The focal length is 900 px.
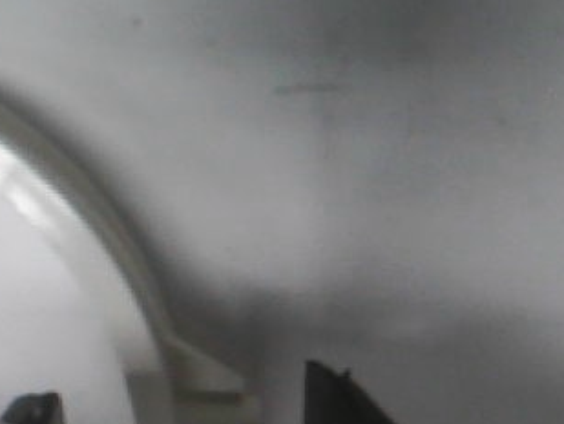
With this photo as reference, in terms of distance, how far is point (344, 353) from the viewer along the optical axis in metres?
0.147

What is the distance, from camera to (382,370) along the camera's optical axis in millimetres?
148

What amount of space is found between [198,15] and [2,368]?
2.55 inches

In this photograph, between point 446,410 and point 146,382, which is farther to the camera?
point 446,410

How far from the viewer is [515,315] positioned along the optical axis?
0.483 ft

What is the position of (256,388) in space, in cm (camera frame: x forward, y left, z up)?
(14.7, 0.4, -2.9)

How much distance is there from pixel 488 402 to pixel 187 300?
2.00 inches

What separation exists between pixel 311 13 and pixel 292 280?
4.1cm

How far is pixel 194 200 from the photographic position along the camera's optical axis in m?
0.140

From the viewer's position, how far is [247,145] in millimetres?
139

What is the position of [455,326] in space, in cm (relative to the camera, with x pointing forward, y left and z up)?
(14.7, -2.7, -1.8)

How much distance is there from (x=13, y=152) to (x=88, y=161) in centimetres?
1.8

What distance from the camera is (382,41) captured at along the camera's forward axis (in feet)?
0.451

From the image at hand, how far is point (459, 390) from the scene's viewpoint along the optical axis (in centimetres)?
14.9

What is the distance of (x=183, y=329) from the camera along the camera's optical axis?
0.472 feet

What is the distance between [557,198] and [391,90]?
0.030 meters

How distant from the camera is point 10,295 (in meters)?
0.141

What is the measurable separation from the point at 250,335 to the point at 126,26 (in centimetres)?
5.2

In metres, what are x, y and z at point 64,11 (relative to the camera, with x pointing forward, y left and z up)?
(0.133, 0.033, 0.030)
